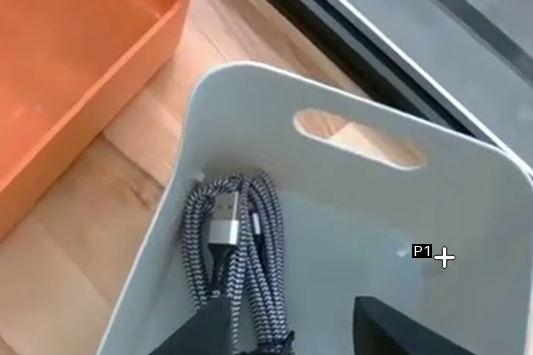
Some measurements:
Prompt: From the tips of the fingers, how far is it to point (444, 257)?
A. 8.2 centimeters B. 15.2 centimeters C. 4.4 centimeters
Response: B

